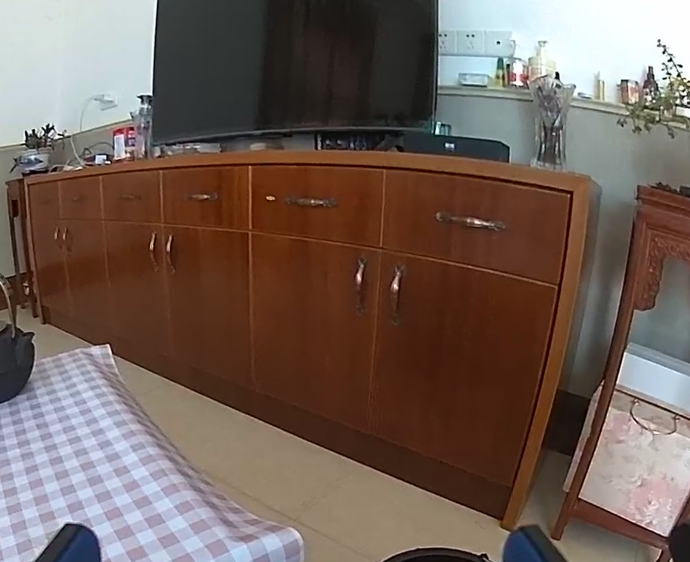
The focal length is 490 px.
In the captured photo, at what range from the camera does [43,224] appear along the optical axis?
75.50 inches

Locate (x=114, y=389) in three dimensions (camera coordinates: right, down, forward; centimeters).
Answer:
(-30.3, 13.4, 57.4)

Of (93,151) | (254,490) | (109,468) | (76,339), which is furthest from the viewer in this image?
(93,151)

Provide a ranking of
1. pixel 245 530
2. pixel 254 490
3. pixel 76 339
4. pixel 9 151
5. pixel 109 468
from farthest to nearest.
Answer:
pixel 9 151 > pixel 76 339 > pixel 254 490 > pixel 109 468 > pixel 245 530

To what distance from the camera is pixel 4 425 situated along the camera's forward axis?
45.7 cm

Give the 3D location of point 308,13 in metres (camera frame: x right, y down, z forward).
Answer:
(-0.087, -0.824, 1.312)

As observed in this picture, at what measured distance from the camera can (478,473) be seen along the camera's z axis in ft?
3.227

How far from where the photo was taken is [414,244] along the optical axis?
98.5cm

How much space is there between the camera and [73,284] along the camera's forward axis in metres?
1.849

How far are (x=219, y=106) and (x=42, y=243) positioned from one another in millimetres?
1139

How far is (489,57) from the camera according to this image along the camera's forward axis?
122.2cm

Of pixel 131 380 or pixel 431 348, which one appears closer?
pixel 431 348

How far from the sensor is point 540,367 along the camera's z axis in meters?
0.874

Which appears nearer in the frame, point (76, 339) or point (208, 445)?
point (208, 445)

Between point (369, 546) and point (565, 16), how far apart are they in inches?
55.27

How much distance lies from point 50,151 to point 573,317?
8.557 ft

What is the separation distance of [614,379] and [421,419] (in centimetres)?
44.1

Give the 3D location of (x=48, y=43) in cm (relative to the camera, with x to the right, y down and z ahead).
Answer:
(-169.2, -157.2, 228.8)

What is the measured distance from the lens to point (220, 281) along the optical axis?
1316 mm

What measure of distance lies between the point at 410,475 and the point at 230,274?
705 millimetres

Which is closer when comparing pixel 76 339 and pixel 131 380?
pixel 131 380

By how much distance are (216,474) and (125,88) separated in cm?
190.4

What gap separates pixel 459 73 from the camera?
4.150ft
